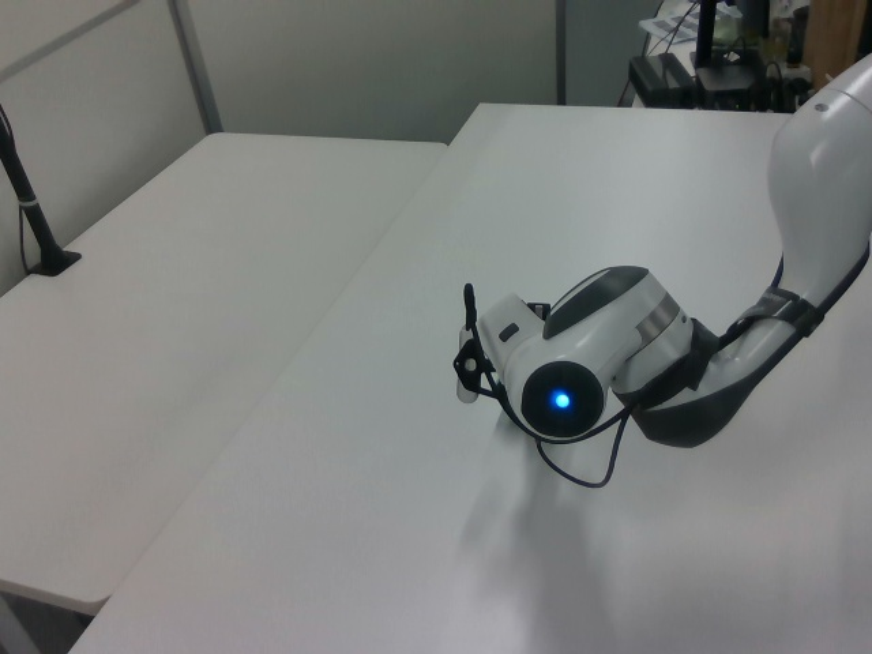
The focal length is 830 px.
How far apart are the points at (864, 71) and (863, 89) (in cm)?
2.2
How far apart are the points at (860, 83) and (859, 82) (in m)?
0.002
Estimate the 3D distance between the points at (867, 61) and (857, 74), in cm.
1.7
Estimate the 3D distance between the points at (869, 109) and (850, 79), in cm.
3.8
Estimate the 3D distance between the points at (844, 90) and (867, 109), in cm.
2.7
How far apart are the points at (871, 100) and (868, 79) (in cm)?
2.1
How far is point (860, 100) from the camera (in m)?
0.685
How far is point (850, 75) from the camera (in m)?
0.706
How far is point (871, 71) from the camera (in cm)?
69.4
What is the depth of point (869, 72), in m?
0.694
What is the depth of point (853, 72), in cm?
70.7
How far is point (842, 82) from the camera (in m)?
0.706
